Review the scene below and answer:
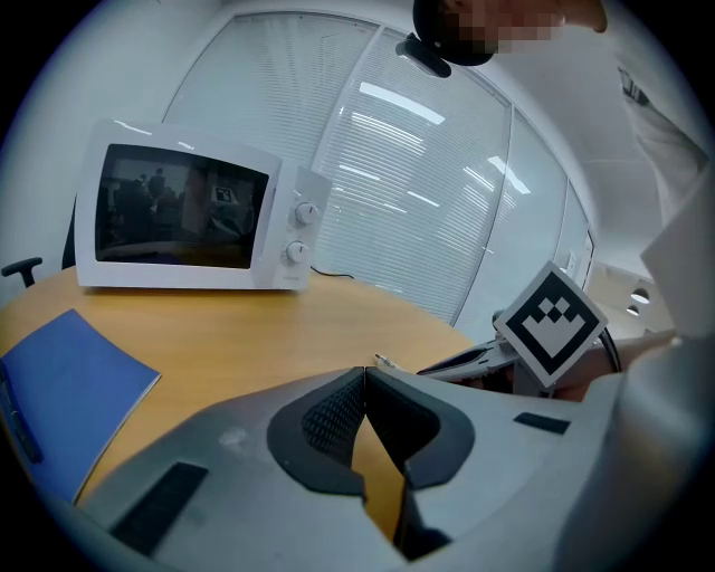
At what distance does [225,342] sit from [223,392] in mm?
74

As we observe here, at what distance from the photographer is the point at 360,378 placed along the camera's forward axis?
0.309 ft

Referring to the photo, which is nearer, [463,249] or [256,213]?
[256,213]

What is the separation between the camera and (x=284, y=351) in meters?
0.19

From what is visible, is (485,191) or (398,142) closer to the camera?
(398,142)

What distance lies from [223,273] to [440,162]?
42.37 inches

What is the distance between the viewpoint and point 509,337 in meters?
0.09

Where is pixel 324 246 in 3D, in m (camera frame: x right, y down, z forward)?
(-0.166, -0.191, 0.798)

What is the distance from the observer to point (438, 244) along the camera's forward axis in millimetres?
889

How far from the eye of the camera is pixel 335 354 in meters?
0.22

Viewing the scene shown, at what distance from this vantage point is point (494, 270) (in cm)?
101.0

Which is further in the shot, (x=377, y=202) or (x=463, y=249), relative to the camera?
(x=463, y=249)

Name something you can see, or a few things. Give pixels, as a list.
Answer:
- white microwave [190,210]
- blue notebook [60,385]

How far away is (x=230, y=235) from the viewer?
0.753ft

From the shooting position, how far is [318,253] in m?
0.71

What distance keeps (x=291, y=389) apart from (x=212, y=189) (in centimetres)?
29.0

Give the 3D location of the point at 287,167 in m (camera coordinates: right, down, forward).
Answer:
(-0.120, -0.200, 0.238)

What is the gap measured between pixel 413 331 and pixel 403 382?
305mm
